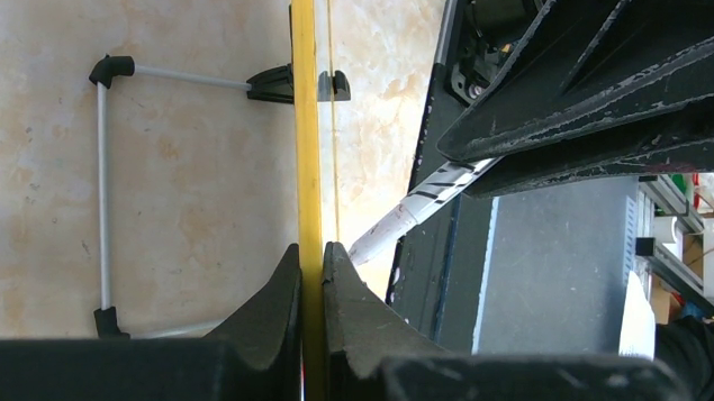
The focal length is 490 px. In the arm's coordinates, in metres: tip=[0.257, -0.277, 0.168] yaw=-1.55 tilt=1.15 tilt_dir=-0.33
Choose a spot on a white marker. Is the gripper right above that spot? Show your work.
White marker: pixel (445, 183)
Where the gripper would land: (148, 261)
Offset right in the picture ≈ 0.033 m
Offset up in the picture ≈ 0.022 m
Picture right, in the arm's axes = (cos(yaw), sin(yaw)) = (cos(-1.55), sin(-1.55)) = (0.021, -1.000)
Picture up, in the arm's axes = (-sin(yaw), cos(yaw)) = (1.000, 0.021)
Move = offset right × picture right + offset up × picture up = 0.033 × (0.021, -1.000) + 0.022 × (1.000, 0.021) = (0.023, -0.033) m
Target = tip + move = (0.257, -0.277) + (0.023, -0.033) = (0.280, -0.310) m
Distance to move = √(0.023² + (-0.033)²) = 0.040 m
Lined up (within 0.02 m)? 0.040 ≥ 0.02, so no
